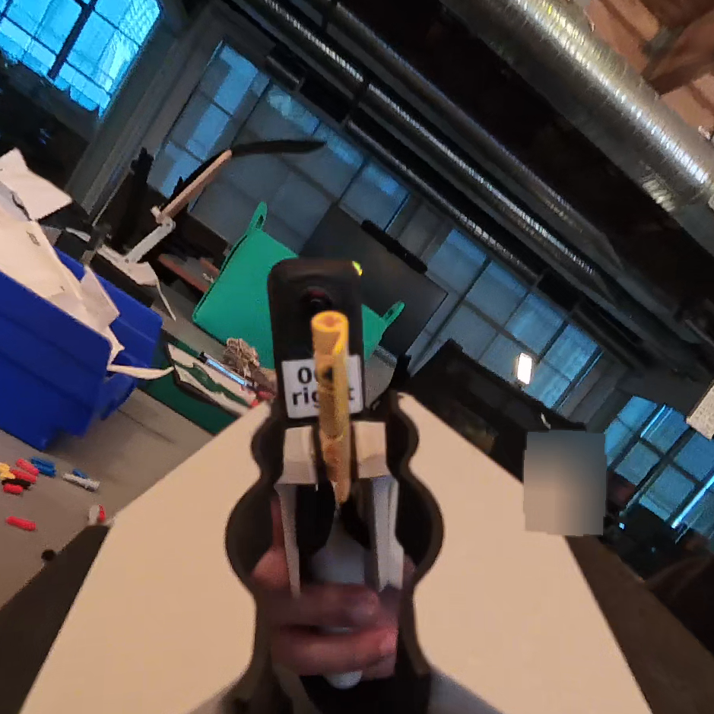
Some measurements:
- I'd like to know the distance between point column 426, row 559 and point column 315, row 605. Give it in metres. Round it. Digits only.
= 0.16
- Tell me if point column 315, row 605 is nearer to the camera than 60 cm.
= yes
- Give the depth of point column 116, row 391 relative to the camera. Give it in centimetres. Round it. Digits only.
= 51
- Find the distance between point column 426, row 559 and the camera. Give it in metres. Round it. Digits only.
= 0.10
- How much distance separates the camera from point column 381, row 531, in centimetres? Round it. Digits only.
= 19
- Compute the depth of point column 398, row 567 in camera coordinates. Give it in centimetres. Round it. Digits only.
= 20
